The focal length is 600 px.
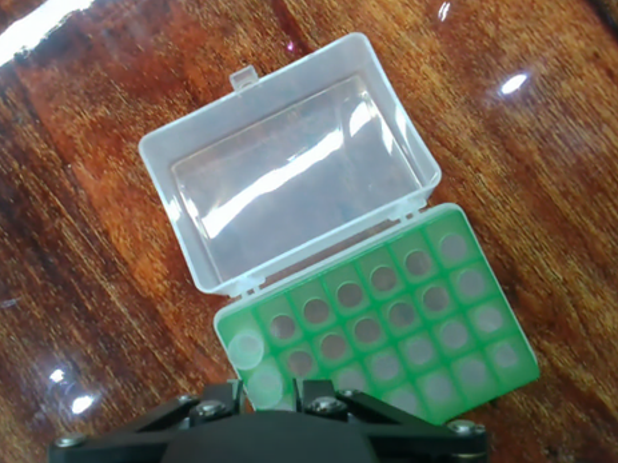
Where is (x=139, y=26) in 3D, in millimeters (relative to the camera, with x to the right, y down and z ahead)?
(-114, -138, 399)

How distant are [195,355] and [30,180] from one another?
0.535ft

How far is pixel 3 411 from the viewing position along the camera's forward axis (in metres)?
0.405

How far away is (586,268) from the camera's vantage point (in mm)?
408

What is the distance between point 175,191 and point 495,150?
212 mm

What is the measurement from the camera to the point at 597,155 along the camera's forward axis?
405mm

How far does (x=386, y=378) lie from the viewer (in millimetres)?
271

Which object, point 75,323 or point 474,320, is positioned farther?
point 75,323

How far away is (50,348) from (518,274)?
31.8cm

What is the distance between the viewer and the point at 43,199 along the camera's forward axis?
1.316 feet

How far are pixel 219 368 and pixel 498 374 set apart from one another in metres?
0.198

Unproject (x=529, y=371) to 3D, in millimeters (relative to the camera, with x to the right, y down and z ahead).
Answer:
(97, 62, 273)

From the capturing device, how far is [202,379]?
15.97 inches

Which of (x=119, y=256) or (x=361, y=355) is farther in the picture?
(x=119, y=256)

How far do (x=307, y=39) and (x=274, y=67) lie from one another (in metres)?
0.029

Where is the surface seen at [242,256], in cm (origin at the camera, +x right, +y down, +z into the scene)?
(-4.4, 1.7, 39.4)

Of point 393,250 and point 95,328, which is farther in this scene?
point 95,328

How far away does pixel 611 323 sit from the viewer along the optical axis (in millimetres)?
409

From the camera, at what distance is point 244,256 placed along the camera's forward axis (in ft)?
1.293

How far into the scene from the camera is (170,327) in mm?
405

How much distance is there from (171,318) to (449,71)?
24.8 centimetres
